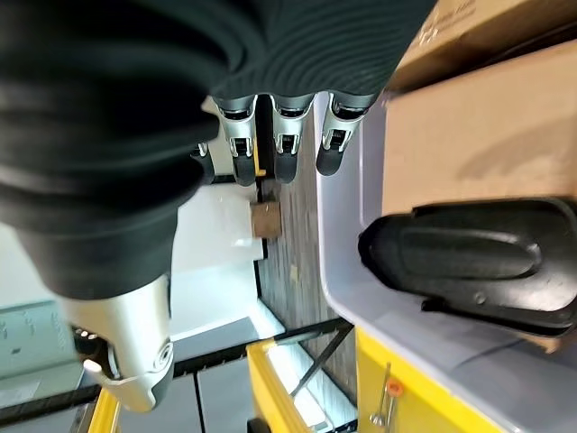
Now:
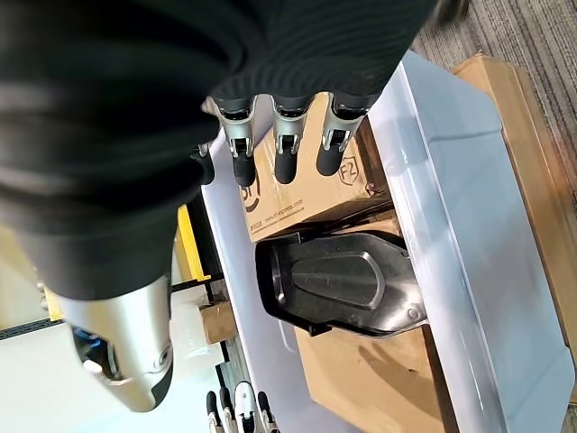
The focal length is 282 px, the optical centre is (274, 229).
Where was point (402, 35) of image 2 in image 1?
on the gripper
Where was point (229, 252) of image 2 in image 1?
[327, 105]
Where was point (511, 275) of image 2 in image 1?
out of view
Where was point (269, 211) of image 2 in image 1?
hidden
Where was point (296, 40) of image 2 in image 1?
on the gripper
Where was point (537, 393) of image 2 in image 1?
out of view
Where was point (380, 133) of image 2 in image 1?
out of view
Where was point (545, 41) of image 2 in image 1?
out of view
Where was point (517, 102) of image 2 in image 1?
out of view
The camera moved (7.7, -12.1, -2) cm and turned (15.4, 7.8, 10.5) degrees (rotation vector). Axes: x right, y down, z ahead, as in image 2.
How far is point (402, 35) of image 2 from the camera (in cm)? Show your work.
In image 1: it moves with the camera, so can't triangulate
Depth ≈ 6.7 cm
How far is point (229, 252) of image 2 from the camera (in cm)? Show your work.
In image 1: (327, 105)
Lens distortion: small
Without the rotation = (327, 105) rotated by (-15.4, -7.8, -10.5) degrees = (271, 185)
Shift in y = 185 − 252 = -67 px
Pixels from centre = 185 − 229 = -44 px
Depth = (focal length × move down − pixels from centre × move ahead) / shift = (282 × (-12.1) − (-44) × (-2)) / (-67) = (-3412.2 − 88) / (-67) = -3500.2 / (-67) = 52.2 cm
